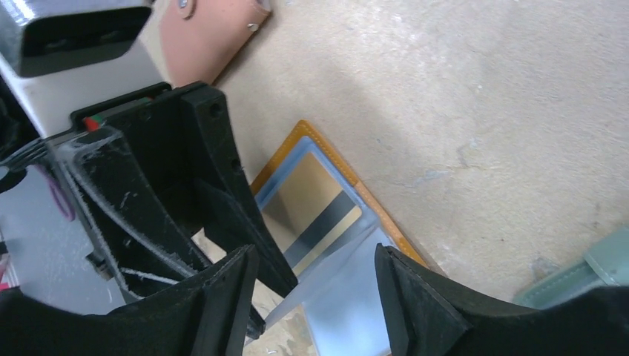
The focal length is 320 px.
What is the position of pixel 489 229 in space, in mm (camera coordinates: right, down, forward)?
(88, 25, 166)

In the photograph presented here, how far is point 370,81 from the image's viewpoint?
7.65 inches

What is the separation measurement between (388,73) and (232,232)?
0.425 ft

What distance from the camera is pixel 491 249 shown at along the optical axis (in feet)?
0.55

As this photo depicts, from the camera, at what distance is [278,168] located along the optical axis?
0.23 m

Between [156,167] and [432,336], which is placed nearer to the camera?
[432,336]

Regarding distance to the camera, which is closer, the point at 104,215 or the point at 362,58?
the point at 104,215

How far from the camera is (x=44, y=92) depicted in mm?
132

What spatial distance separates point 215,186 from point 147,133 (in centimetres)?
4.3

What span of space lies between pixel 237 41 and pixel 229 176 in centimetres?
11.8

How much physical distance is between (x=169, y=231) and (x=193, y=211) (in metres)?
0.05

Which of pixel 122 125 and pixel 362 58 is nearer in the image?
pixel 122 125

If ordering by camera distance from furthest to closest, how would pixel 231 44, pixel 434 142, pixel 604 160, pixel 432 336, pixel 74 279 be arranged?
pixel 74 279 → pixel 231 44 → pixel 434 142 → pixel 604 160 → pixel 432 336

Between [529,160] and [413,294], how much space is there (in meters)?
0.10

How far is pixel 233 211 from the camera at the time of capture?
6.89 inches

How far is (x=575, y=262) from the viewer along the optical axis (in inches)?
5.59

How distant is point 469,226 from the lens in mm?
171

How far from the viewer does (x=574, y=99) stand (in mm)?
142

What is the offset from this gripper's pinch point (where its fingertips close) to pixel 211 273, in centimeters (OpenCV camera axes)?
(-3.3, -0.6, -4.3)

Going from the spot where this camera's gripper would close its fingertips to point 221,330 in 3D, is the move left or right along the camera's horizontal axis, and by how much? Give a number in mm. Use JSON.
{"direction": "left", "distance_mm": 30}

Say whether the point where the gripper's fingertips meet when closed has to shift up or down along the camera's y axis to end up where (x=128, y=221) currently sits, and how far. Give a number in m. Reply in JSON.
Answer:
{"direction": "up", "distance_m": 0.019}

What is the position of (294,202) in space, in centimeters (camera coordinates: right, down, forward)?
(-1.8, 1.5, 22.4)

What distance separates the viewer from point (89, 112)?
0.461 feet

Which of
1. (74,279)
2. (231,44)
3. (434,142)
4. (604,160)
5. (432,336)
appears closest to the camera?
(432,336)

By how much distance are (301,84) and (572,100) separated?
0.15 metres

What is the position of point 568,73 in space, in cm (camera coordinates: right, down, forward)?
(11.1, -4.8, 14.2)

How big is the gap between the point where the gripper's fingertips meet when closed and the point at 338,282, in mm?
75
